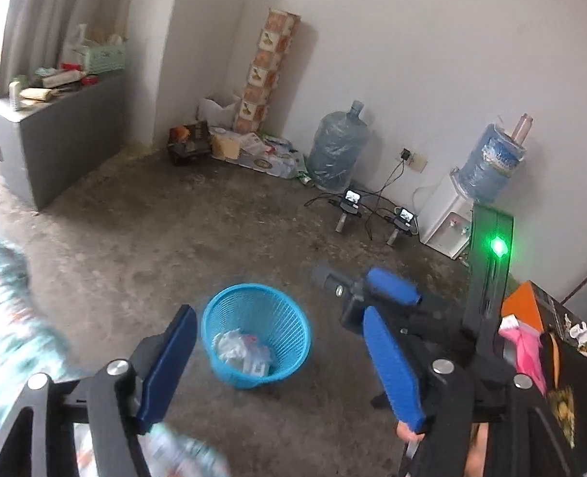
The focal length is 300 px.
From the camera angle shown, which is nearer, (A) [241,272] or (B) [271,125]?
(A) [241,272]

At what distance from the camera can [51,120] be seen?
2.431 ft

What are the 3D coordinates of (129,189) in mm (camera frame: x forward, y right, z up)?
(1117, -698, 206)

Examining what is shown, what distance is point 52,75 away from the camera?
746 millimetres

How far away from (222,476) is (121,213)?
103.4 cm

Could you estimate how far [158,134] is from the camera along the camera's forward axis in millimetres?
1331

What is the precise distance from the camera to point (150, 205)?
3.621ft

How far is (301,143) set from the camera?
5.715 feet

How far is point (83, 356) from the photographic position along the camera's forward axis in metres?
0.63

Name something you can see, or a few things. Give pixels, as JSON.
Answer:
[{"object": "water dispenser", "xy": [450, 217]}, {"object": "blue water jug", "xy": [338, 145]}]

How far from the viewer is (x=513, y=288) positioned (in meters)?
1.66

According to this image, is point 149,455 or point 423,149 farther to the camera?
point 423,149

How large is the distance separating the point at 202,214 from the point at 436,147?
51.54 inches

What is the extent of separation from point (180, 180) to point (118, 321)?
73.1cm

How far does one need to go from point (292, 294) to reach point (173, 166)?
0.83 metres

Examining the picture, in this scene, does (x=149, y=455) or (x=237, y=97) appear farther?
(x=237, y=97)

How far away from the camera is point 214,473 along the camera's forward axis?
257mm

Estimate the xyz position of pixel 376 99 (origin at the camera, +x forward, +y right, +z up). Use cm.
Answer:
(146.1, 46.0, 76.2)
